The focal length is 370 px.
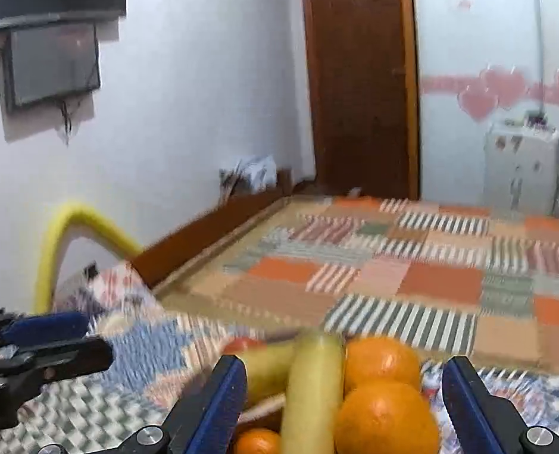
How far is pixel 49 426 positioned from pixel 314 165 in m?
2.90

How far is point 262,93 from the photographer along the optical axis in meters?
2.43

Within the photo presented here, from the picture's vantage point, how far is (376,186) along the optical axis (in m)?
2.79

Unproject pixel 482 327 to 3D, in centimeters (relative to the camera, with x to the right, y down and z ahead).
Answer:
(37.4, 18.2, 59.0)

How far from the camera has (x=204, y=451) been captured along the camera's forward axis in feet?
0.24

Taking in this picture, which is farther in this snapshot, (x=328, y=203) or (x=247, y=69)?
(x=247, y=69)

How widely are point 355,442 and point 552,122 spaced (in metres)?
2.07

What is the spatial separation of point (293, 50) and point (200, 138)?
132.6 cm

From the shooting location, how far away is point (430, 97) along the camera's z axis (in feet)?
6.12

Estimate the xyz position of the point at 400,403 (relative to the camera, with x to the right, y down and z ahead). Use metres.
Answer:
(0.061, 0.091, 0.167)

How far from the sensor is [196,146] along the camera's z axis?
194.1 centimetres

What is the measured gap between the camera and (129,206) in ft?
5.13

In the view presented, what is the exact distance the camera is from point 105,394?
1.036 ft

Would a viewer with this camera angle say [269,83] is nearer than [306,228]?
No

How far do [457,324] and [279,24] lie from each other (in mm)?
2612

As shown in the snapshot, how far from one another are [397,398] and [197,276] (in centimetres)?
85.5

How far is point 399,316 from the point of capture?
673 millimetres

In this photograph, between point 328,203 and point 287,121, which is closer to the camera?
point 328,203

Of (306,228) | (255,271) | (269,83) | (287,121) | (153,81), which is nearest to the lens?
(255,271)

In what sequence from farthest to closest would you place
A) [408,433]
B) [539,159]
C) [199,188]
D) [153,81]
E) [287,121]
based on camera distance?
[287,121]
[199,188]
[153,81]
[539,159]
[408,433]

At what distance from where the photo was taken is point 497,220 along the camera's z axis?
1.06m

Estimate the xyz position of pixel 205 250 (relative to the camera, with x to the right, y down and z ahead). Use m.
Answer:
(-0.226, 0.066, 1.100)

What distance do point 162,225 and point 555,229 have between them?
1.67m
